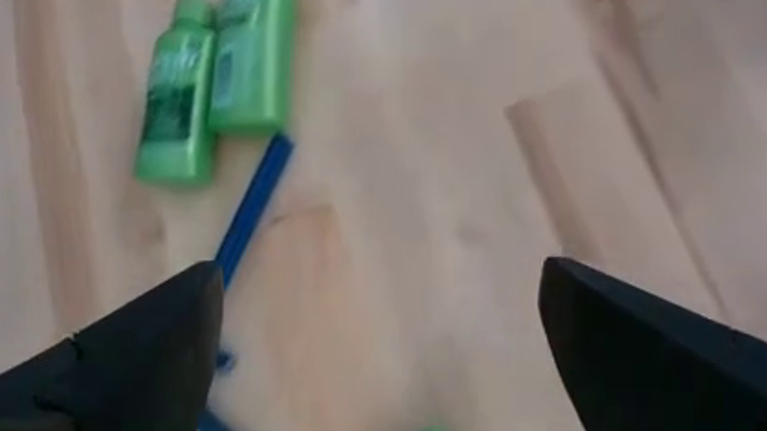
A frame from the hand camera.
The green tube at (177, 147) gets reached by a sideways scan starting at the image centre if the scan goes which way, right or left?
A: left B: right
A: left

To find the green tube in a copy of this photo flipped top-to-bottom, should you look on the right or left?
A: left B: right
A: left

